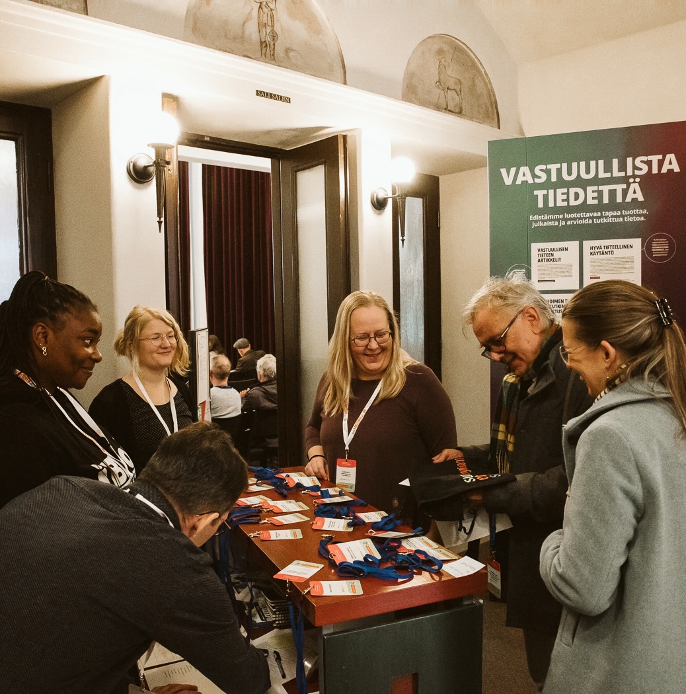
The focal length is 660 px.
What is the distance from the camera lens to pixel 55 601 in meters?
1.16

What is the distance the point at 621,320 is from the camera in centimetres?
134

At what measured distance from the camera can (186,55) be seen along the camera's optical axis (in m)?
3.03

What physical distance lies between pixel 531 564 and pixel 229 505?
95cm

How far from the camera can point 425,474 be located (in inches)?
80.3

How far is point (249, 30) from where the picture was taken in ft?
11.1

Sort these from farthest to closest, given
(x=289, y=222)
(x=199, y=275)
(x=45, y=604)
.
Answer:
(x=199, y=275), (x=289, y=222), (x=45, y=604)

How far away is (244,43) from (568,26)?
2.51 meters

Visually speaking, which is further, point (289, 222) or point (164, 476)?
point (289, 222)

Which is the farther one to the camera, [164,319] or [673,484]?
[164,319]

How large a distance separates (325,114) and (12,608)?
3.06 m

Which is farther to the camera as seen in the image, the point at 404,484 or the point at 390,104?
the point at 390,104

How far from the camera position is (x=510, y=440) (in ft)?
6.87

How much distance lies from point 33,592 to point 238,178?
23.9ft

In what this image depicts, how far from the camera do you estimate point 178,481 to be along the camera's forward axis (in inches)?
53.5

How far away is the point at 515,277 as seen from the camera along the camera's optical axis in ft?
7.26

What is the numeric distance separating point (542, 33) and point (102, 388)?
3.90 m

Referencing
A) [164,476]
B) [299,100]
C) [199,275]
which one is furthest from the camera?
[199,275]

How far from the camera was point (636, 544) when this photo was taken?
1.26 metres

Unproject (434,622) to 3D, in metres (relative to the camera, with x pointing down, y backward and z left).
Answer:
(0.67, -1.60, -0.22)

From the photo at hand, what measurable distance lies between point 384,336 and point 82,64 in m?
1.70

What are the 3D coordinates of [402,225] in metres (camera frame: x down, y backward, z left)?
(-0.78, -4.24, -0.39)

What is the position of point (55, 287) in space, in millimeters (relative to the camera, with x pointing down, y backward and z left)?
(-177, -1947, 852)
